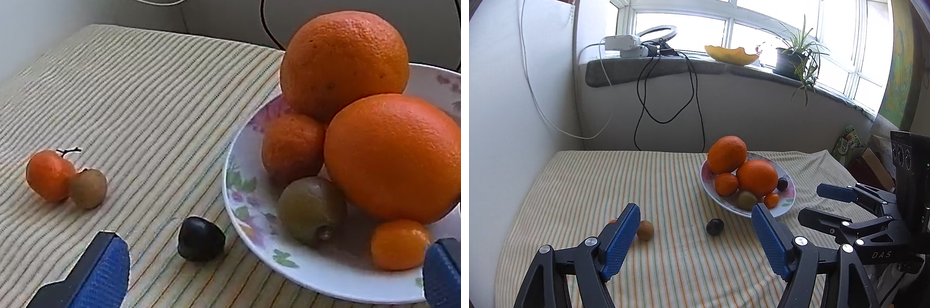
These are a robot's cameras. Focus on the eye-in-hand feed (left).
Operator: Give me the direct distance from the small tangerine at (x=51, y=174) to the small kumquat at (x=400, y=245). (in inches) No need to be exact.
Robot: 9 inches
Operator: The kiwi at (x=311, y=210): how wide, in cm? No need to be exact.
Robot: 3 centimetres
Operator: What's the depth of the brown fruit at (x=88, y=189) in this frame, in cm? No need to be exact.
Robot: 28 centimetres
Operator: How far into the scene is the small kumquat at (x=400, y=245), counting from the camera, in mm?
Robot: 194 millimetres
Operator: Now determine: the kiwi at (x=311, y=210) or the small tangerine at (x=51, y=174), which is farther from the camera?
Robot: The small tangerine
